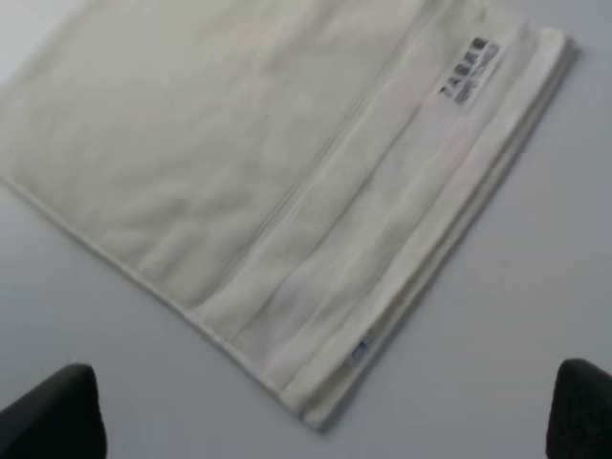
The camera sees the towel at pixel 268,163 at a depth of 16.9 inches.
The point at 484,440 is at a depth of 14.0 inches.
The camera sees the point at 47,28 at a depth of 19.4 inches.
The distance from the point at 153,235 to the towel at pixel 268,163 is 3.9 inches.
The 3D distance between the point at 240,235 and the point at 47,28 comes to 10.2 inches.
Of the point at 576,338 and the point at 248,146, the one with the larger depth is the point at 248,146.
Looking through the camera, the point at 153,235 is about 16.6 inches away.
